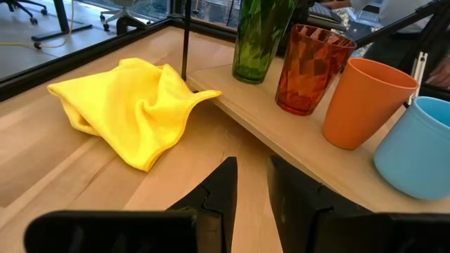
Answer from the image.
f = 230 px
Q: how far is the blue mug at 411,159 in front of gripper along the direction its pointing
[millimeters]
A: 105 millimeters.
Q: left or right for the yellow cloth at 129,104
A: Left.
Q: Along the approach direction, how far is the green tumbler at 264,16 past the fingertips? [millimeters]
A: 267 millimeters.
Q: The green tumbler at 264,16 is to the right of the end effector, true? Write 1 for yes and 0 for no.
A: 1
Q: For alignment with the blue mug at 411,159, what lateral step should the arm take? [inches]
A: Right 6.8 inches.
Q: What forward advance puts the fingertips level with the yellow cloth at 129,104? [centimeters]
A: 19.9 centimeters.
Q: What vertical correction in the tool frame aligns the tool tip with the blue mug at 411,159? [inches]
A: Down 2.0 inches.
